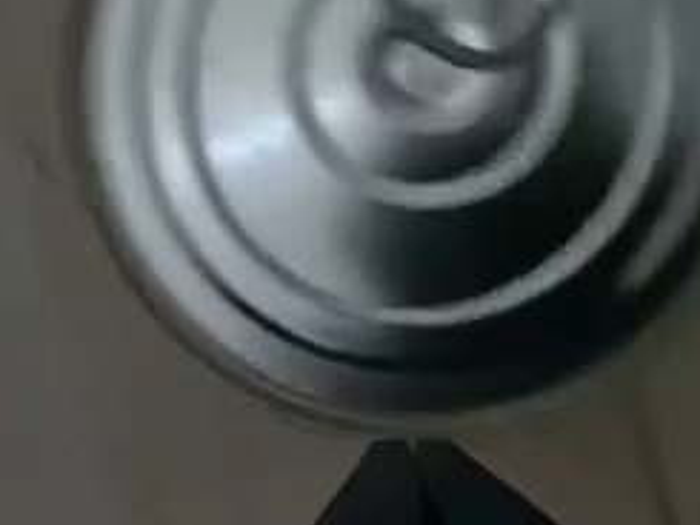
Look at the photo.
> What's the distance from my viewpoint to the silver-topped can seen at (435, 95)? Measure in mm.
149 millimetres
> distance from camera to point (101, 106)? Measure in mm.
158 millimetres
> Tell me how far into the scene point (690, 286) sits, measured from the camera. Measure in mm.
144 millimetres
